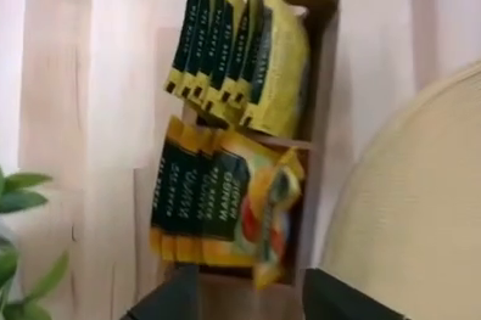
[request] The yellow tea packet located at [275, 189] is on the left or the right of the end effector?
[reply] right
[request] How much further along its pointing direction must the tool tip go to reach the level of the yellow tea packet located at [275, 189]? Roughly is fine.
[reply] 9 cm
